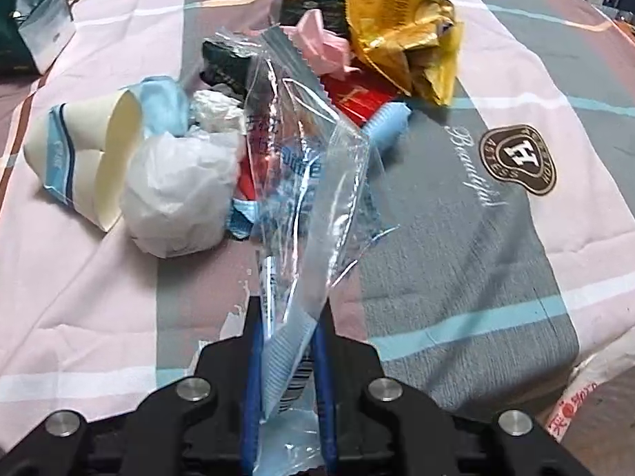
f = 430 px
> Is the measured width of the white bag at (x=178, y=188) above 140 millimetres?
No.
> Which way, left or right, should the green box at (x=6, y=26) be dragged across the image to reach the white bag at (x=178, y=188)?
Right.
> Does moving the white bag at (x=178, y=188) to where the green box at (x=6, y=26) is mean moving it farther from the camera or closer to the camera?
Farther.
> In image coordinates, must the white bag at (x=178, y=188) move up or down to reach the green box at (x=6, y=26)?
Up.
